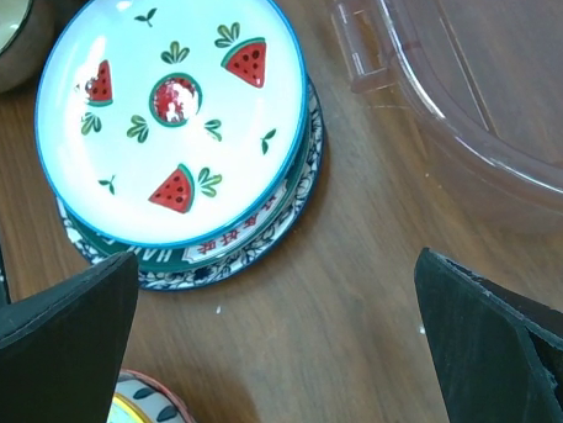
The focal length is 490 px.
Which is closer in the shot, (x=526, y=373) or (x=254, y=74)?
(x=526, y=373)

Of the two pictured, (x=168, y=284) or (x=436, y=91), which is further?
(x=168, y=284)

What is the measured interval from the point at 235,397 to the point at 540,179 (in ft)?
0.80

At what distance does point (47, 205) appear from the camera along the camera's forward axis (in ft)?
1.32

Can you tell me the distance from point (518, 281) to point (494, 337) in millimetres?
239

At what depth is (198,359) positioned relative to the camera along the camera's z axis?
1.120 feet

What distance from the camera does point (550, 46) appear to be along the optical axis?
13.41 inches

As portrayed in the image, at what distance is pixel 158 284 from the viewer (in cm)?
33.1

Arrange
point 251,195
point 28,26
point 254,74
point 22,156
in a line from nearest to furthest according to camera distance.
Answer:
1. point 251,195
2. point 254,74
3. point 28,26
4. point 22,156

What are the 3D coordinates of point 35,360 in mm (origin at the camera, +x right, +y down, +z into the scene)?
(-45, 27, 88)

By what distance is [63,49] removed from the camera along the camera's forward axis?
0.36 meters

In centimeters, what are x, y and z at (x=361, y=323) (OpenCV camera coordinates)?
(5.3, 7.4, 32.3)

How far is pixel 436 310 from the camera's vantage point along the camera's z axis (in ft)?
0.43

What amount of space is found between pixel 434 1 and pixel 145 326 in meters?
0.33

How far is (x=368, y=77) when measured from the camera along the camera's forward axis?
8.16 inches

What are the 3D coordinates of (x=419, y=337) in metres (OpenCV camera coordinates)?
(0.089, 0.081, 0.313)

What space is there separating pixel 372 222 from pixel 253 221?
0.09m

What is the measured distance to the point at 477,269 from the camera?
12.42 inches

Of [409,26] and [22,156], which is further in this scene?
[22,156]

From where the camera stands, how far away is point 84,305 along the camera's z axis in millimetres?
109

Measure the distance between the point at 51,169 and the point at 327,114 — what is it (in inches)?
8.08

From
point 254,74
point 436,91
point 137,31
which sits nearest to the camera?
point 436,91

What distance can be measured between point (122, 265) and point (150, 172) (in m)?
0.21
